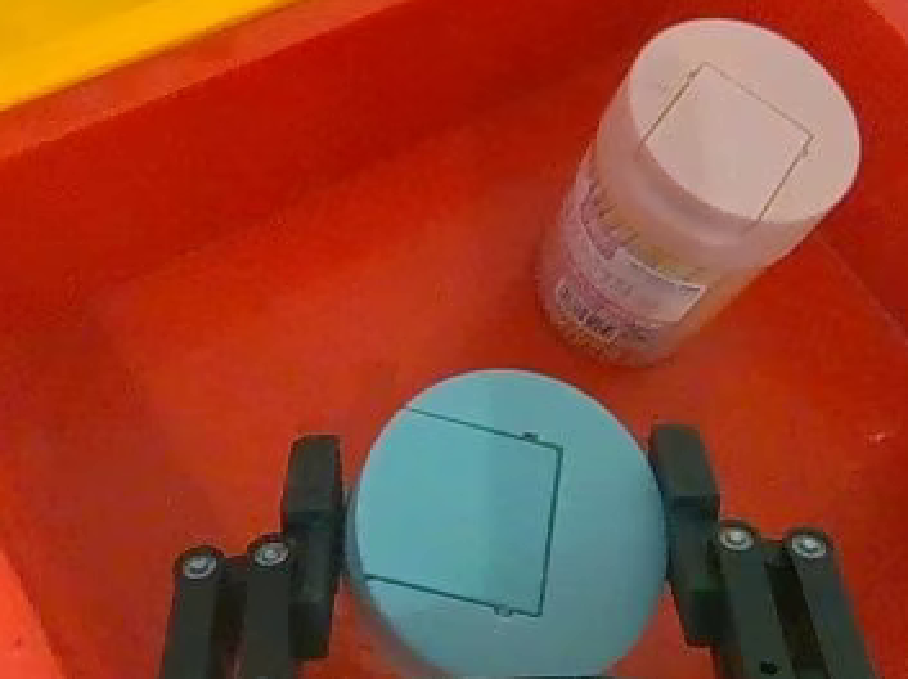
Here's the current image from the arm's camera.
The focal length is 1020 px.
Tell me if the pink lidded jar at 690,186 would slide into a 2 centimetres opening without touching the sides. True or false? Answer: false
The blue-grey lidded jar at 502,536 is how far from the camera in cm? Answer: ~15.2 centimetres
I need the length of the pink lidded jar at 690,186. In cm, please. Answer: ~8.3 centimetres
